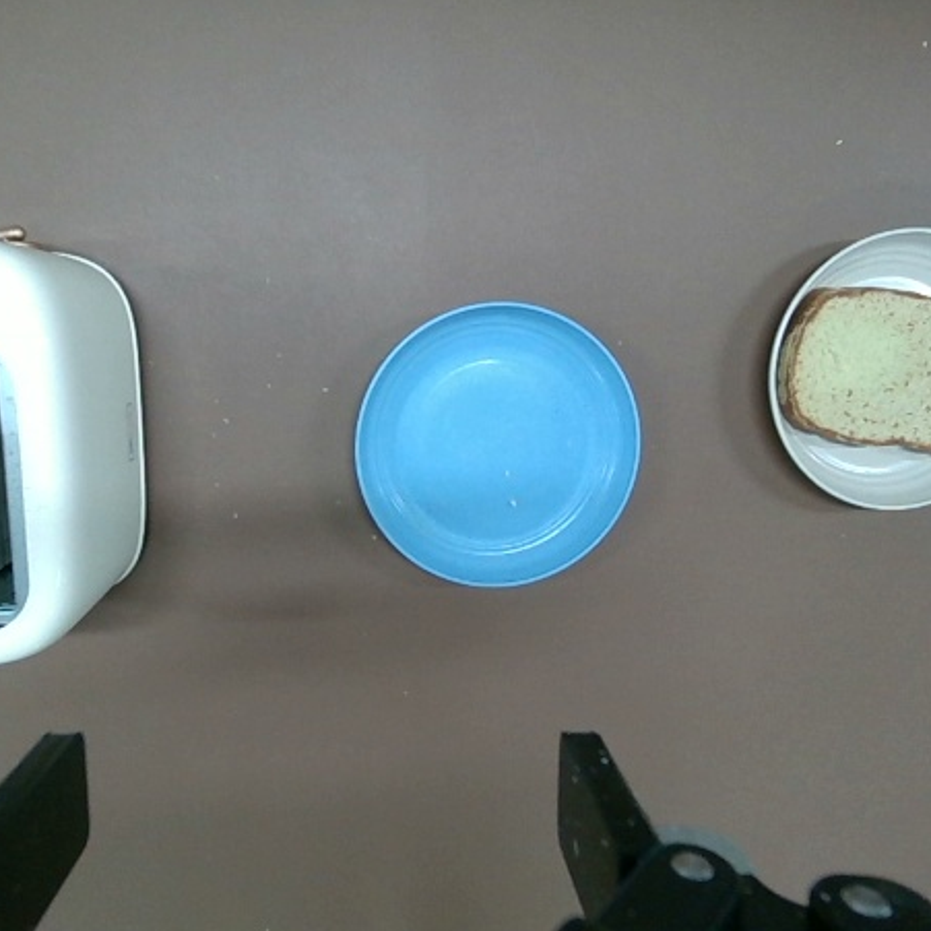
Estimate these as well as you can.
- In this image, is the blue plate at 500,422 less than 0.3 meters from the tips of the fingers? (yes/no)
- No.
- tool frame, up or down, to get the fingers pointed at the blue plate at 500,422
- Up.
